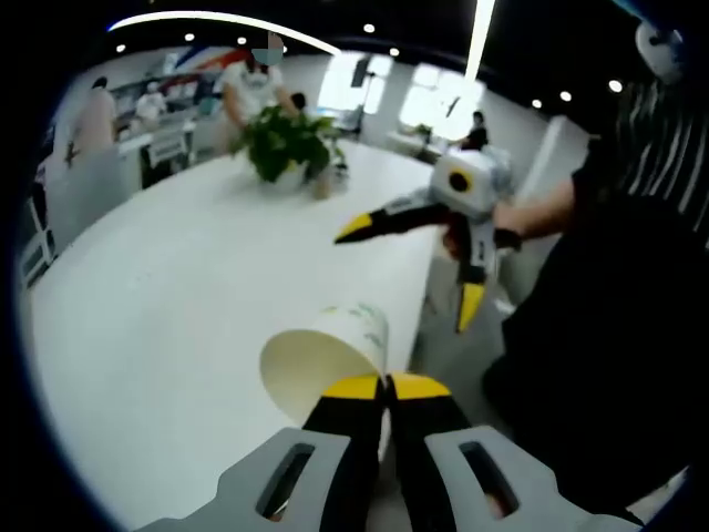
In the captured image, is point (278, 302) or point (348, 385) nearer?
point (348, 385)

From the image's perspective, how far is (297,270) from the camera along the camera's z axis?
0.50 meters

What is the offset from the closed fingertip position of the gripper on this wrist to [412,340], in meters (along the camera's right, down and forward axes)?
(0.066, 0.080, 0.315)

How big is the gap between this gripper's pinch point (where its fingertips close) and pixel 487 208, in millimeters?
195

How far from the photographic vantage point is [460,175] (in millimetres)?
215

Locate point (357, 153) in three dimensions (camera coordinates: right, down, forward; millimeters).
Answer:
(-155, -827, 1485)

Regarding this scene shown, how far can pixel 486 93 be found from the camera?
3.85 m

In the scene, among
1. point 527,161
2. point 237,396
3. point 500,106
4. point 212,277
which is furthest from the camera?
point 527,161

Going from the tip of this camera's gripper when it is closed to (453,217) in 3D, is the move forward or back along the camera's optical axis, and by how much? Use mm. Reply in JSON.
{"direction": "forward", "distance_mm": 153}

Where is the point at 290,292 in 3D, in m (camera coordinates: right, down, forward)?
(-0.178, 0.038, 0.450)

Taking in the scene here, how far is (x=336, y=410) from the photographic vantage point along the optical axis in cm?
7.6

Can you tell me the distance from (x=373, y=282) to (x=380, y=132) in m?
5.68

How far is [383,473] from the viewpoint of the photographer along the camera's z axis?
9.61 inches

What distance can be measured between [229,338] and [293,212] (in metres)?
0.46

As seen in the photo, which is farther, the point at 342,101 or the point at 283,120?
the point at 342,101

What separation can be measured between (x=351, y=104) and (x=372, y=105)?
20.27 inches

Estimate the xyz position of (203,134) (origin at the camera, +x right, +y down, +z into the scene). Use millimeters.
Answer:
(-1861, -1456, 1635)

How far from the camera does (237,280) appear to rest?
16.87 inches

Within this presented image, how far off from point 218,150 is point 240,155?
1194mm

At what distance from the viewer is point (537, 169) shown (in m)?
3.93

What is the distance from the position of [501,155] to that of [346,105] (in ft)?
19.87

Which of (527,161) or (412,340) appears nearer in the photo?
(412,340)

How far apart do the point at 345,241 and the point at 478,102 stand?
589.3 centimetres

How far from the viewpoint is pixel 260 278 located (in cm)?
45.3

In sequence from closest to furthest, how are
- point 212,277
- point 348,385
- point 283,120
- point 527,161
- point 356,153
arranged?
point 348,385
point 212,277
point 283,120
point 356,153
point 527,161

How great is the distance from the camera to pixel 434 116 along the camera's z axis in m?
4.54

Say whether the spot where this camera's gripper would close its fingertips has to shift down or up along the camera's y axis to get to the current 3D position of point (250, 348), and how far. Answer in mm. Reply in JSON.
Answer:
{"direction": "down", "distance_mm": 75}
